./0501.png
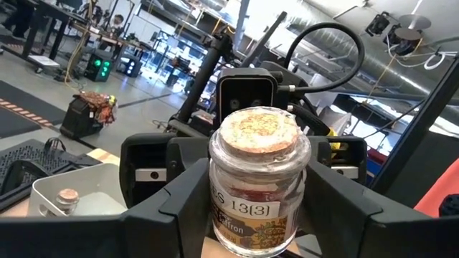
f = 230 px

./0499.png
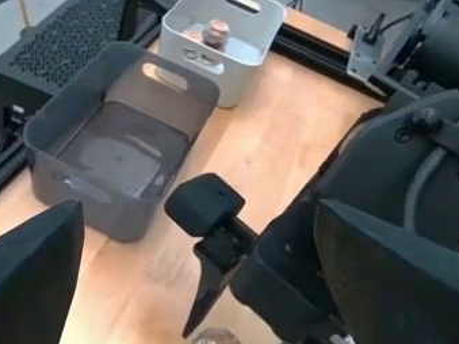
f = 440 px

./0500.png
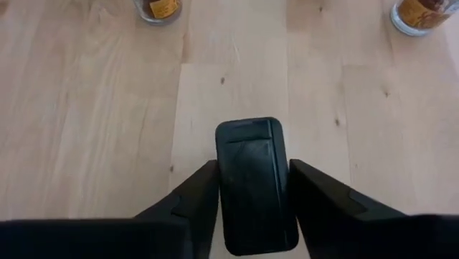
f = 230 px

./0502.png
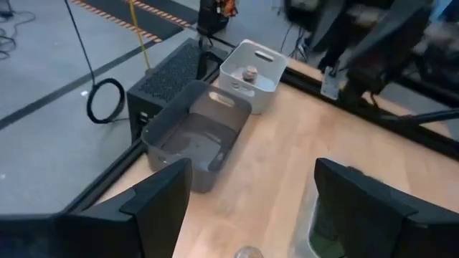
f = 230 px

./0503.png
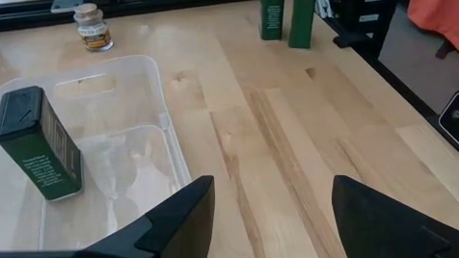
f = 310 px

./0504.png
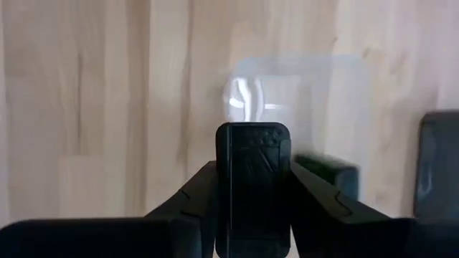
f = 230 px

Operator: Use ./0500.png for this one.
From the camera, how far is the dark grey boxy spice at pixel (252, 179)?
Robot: Estimated at 10 cm.
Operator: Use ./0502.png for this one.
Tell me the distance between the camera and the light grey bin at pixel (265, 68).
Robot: Approximately 68 cm.
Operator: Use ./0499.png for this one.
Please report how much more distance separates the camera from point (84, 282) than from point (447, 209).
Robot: About 18 cm further away.
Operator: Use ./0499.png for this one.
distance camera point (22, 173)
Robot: It's about 42 cm away.
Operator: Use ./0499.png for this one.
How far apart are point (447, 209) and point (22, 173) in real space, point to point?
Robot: Approximately 37 cm.
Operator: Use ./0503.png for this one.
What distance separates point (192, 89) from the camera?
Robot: I'd estimate 40 cm.
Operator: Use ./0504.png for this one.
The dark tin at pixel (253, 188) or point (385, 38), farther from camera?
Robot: Point (385, 38).
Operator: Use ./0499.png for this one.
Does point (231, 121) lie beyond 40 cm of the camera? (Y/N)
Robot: Y
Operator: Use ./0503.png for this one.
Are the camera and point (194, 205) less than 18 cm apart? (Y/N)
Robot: Y
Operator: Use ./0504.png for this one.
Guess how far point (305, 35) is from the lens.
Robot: Roughly 30 cm.
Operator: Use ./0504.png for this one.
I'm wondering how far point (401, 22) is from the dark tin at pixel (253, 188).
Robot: Just about 38 cm.
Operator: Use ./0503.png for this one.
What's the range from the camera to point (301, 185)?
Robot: Roughly 28 cm.
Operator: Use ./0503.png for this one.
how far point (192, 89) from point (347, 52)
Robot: Around 23 cm, point to point.
